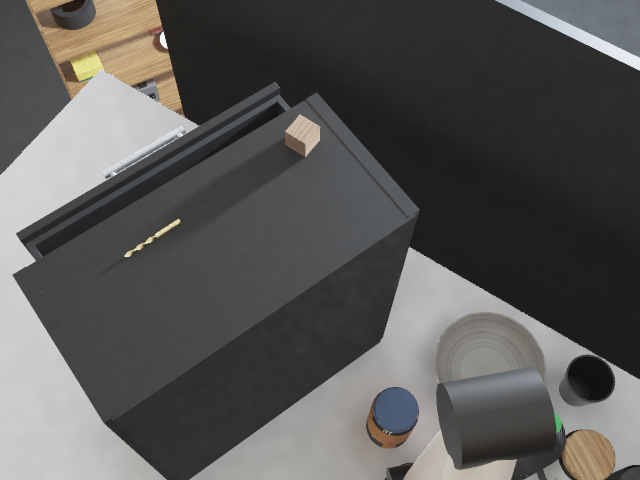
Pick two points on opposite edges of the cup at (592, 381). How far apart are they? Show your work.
True span ≈ 8.6 cm
Edges: (561, 381), (614, 381)
Span in the image = 614 − 561 = 53 px
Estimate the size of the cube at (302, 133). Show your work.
True span ≈ 3.9 cm
Edges: (293, 149), (310, 122)
Span in the image = √((310 − 293)² + (149 − 122)²) = 32 px
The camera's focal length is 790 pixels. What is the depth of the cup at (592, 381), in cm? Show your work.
Depth = focal length × true span ÷ span in the image = 790 × 8.6 ÷ 53 = 128.2 cm
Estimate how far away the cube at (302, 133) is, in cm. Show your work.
Depth = focal length × true span ÷ span in the image = 790 × 3.9 ÷ 32 = 96.3 cm
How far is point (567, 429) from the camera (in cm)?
131.7
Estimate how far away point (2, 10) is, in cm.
270.5
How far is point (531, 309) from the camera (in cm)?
182.9
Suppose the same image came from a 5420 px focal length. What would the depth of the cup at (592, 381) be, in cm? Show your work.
Depth = focal length × true span ÷ span in the image = 5420 × 8.6 ÷ 53 = 879.5 cm
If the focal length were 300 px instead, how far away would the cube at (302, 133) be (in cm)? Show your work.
Depth = focal length × true span ÷ span in the image = 300 × 3.9 ÷ 32 = 36.6 cm
